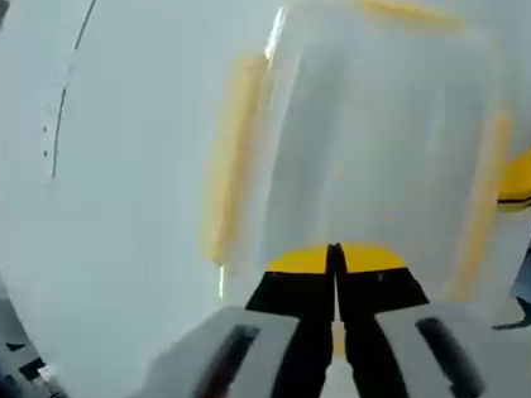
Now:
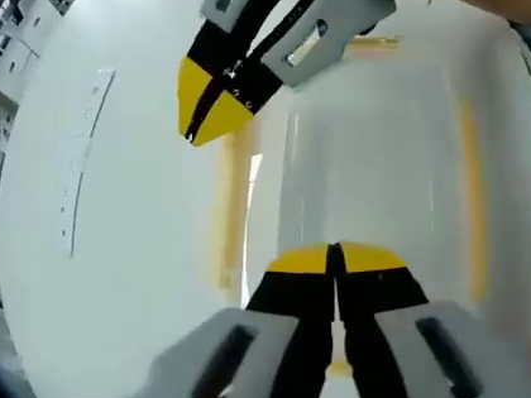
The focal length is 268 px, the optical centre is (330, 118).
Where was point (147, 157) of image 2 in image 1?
[137, 77]
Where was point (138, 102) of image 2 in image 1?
[132, 10]
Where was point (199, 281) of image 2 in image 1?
[186, 221]
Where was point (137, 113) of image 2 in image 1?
[130, 22]
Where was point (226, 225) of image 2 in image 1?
[221, 168]
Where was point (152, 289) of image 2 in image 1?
[136, 224]
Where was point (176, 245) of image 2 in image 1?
[164, 181]
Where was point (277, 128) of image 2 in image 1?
[292, 67]
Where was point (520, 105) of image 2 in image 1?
out of view
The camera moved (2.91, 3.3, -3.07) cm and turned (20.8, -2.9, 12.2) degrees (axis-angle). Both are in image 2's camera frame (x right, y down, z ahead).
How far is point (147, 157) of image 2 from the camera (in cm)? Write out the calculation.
Same point in image 1: (137, 77)
Lens distortion: too large to triangulate
Depth ≈ 24.2 cm
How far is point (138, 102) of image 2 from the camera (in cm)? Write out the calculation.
Same point in image 1: (132, 10)
Lens distortion: too large to triangulate
Depth ≈ 27.7 cm
